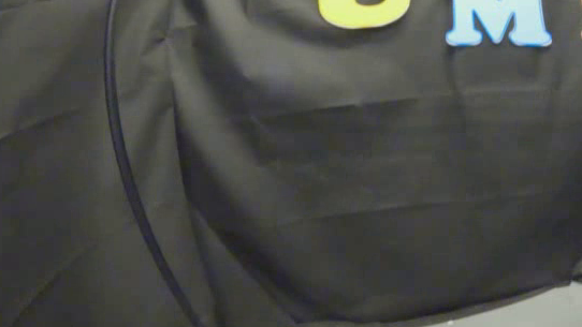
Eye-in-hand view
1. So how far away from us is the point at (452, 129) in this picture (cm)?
83.4 centimetres
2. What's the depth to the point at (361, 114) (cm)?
90.5 centimetres
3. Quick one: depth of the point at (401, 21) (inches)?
32.4 inches
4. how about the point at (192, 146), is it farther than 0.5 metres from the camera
yep
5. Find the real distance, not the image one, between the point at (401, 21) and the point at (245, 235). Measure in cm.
85.2 centimetres
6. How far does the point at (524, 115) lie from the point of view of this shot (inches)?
29.7 inches
